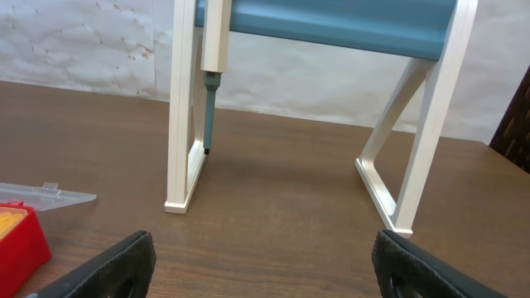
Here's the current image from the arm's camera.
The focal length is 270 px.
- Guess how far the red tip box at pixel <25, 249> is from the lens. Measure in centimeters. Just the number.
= 23.1
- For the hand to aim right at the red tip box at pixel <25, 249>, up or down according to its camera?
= down
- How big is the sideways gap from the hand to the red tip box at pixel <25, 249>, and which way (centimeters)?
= left: 20.6
